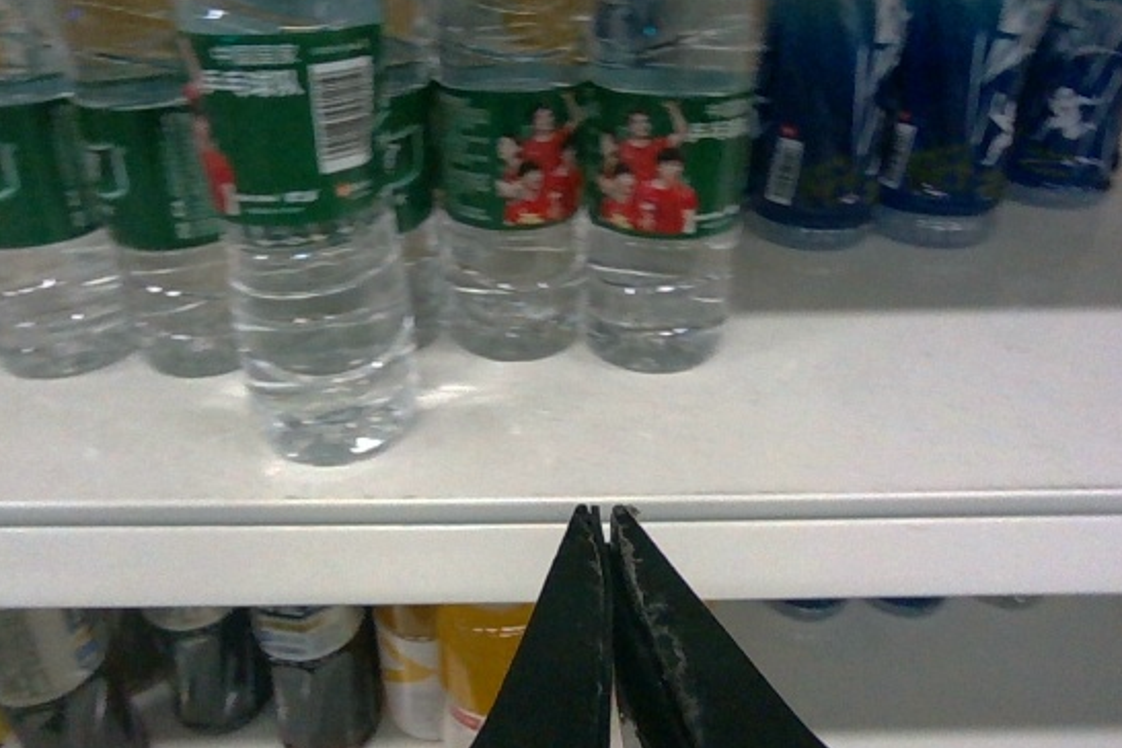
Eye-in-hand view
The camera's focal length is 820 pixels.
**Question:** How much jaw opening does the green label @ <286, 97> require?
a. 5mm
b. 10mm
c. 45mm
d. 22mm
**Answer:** c

